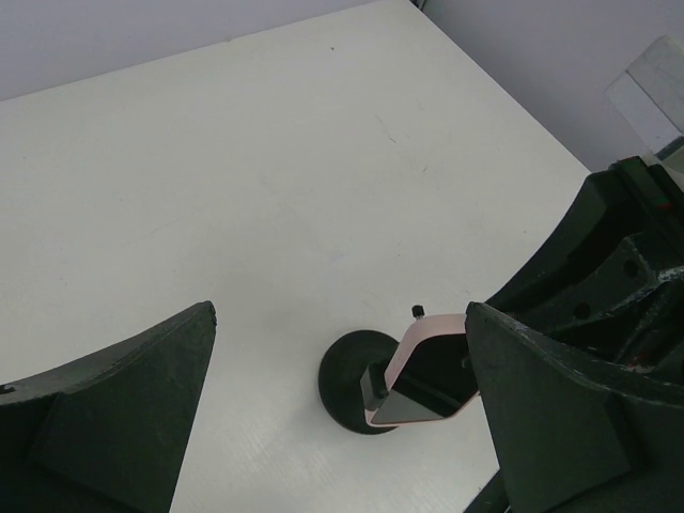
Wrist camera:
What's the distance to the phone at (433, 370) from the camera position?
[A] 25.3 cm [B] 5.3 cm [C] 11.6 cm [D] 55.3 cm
[A] 25.3 cm
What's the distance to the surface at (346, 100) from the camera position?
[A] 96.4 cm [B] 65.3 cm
[B] 65.3 cm
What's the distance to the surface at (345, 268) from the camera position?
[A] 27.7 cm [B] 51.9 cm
[B] 51.9 cm
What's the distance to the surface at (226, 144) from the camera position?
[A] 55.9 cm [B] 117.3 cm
[A] 55.9 cm
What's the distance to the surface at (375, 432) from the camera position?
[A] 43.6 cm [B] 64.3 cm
[A] 43.6 cm
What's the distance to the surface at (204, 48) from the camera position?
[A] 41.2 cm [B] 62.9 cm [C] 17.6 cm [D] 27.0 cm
[B] 62.9 cm
